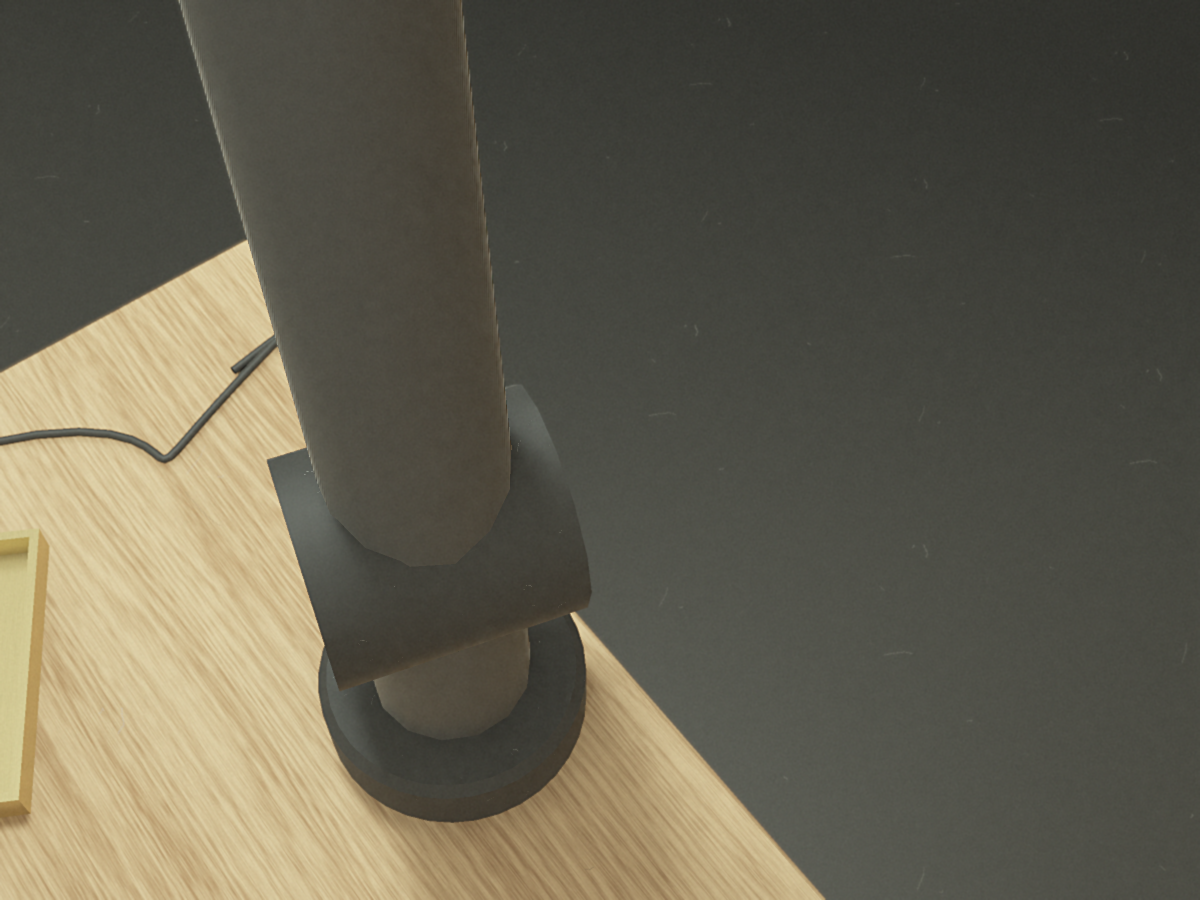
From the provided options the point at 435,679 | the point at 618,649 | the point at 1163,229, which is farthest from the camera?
the point at 1163,229

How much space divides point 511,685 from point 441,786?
0.158ft

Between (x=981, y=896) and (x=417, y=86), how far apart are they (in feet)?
3.55

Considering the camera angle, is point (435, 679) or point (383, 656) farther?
point (435, 679)

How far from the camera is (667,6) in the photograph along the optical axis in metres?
1.87

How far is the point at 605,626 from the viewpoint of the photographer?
1.40m

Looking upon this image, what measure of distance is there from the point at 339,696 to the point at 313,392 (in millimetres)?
218

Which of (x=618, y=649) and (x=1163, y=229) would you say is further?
(x=1163, y=229)

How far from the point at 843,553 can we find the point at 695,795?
837mm

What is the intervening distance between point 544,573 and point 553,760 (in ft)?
0.45

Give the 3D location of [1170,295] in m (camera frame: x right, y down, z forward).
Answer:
(0.607, -0.164, 1.621)

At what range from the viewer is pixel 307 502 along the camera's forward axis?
494mm

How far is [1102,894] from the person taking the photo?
4.155 feet

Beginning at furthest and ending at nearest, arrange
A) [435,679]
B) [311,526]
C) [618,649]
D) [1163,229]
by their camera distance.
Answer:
[1163,229], [618,649], [435,679], [311,526]

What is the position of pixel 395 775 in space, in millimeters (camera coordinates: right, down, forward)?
(-80, 128, 599)

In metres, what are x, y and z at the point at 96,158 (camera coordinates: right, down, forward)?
(-0.570, -0.330, 1.723)

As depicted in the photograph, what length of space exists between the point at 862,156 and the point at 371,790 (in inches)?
50.00

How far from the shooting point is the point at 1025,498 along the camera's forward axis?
1480 millimetres

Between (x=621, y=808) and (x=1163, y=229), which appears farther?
(x=1163, y=229)

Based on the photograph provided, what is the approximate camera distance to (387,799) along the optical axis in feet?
2.02

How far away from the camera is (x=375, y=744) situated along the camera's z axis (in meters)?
0.61

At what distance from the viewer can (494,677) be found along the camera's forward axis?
1.894 feet

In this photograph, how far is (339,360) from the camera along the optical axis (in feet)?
1.36
